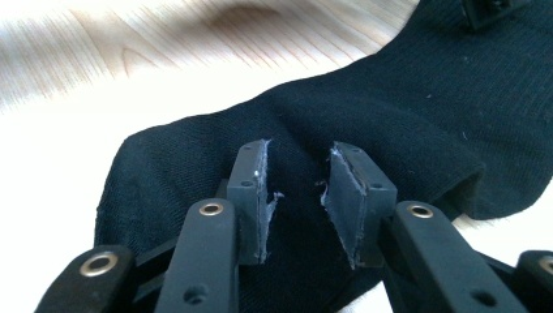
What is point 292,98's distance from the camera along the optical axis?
0.394ft

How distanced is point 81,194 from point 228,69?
0.088 meters

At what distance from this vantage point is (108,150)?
0.404 ft

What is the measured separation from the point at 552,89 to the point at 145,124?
187 millimetres

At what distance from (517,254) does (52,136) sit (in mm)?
188

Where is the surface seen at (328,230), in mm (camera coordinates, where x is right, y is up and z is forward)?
(17, -24, 92)

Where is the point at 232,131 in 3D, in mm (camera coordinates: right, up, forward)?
(-17, 10, 113)

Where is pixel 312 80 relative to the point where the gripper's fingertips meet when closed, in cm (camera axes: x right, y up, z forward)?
(0.9, 4.3, 2.4)

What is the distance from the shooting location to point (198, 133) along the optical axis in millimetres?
108

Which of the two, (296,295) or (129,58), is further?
(129,58)

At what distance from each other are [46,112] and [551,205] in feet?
0.728

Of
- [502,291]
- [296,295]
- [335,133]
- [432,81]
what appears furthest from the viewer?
[432,81]

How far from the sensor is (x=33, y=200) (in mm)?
112

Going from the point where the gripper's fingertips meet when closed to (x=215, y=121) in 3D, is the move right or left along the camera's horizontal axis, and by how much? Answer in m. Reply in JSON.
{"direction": "left", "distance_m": 0.033}

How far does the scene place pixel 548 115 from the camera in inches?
4.64

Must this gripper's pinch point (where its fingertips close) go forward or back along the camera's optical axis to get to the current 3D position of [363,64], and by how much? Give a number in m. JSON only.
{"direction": "forward", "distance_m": 0.032}

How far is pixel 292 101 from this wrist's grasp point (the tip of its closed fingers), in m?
0.030

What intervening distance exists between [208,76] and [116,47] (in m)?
0.058

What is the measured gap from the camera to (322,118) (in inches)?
4.30

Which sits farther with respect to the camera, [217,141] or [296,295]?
[217,141]

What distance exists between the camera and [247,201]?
2.84 inches

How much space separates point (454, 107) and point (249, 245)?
0.356ft

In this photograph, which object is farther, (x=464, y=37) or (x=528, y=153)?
(x=464, y=37)

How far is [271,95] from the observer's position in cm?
12.4

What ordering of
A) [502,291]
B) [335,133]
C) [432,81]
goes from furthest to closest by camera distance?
[432,81]
[335,133]
[502,291]

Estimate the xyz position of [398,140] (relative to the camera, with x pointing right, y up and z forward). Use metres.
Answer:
(0.044, 0.006, 0.101)

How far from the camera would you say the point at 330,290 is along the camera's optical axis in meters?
0.085
